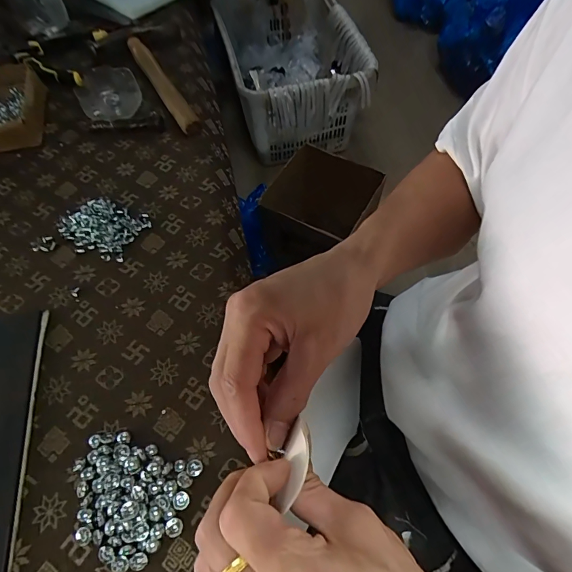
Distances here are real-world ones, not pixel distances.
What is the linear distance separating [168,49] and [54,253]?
0.36 m

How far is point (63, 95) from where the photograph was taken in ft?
1.65

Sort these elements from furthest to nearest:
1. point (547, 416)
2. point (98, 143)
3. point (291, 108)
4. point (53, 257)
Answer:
1. point (291, 108)
2. point (98, 143)
3. point (53, 257)
4. point (547, 416)

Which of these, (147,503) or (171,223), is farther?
(171,223)

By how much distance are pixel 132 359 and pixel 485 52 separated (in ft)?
5.79

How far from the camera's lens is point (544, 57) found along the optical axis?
0.24m

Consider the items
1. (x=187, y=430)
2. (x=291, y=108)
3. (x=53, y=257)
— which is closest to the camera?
(x=187, y=430)

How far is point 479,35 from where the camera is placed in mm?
1453

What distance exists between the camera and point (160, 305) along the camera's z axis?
14.47 inches

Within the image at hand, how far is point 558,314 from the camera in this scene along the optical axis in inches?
7.91

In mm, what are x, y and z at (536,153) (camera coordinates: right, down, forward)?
(151, -80, 230)

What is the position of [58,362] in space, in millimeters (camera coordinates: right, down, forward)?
(-203, 68, 341)

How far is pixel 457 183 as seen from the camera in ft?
1.11

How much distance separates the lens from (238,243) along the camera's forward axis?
1.383 feet

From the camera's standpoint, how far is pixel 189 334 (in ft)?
1.15

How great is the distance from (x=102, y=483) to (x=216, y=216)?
26.6 centimetres

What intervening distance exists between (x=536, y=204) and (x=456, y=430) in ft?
0.51

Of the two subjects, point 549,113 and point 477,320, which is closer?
point 549,113

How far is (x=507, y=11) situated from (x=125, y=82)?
153.3 centimetres

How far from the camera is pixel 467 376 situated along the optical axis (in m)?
0.30

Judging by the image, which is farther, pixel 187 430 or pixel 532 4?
pixel 532 4

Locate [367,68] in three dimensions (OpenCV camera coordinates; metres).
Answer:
(0.253, -0.674, 1.182)

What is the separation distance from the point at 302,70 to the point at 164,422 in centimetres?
152.8
